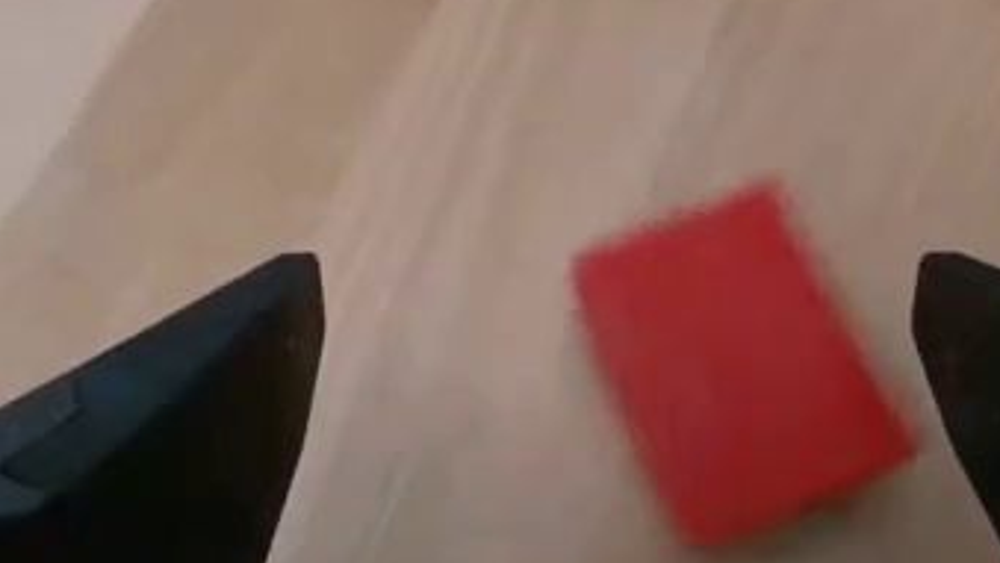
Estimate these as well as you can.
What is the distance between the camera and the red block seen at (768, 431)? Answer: It's roughly 4.4 inches from the lens.
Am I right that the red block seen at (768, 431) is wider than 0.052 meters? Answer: No.
